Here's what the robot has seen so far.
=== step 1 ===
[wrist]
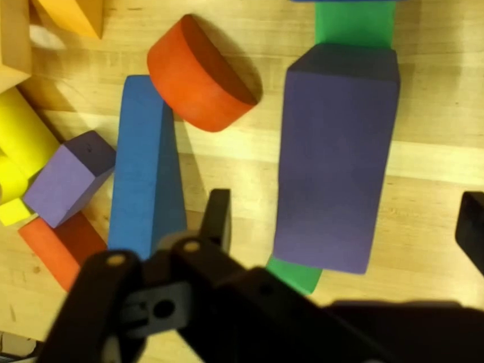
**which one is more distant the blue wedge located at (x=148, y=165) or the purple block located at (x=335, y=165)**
blue wedge

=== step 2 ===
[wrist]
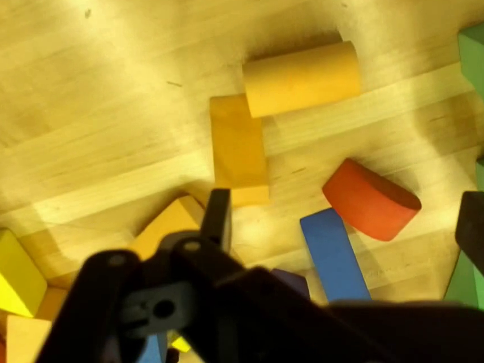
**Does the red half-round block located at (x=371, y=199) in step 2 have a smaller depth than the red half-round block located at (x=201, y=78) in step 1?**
No.

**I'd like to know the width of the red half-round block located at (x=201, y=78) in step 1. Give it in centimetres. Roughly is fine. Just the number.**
5

